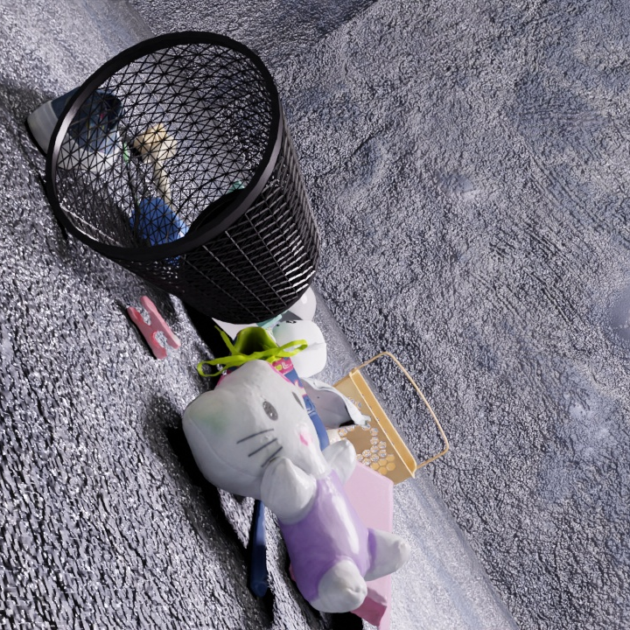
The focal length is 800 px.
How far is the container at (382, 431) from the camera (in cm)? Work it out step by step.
Edges: (353, 368), (418, 469)
Real span: about 18.8 cm
Apparent span = sqrt((418 - 353)^2 + (469 - 368)^2) = 120 px
Distance from the camera = focal length * real span / apparent span = 800 * 18.8 / 120 = 125.3 cm
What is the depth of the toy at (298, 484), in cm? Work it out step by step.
Edges: (199, 395), (365, 600)
Real span: about 21.4 cm
Apparent span = sqrt((365 - 199)^2 + (600 - 395)^2) = 264 px
Distance from the camera = focal length * real span / apparent span = 800 * 21.4 / 264 = 64.8 cm
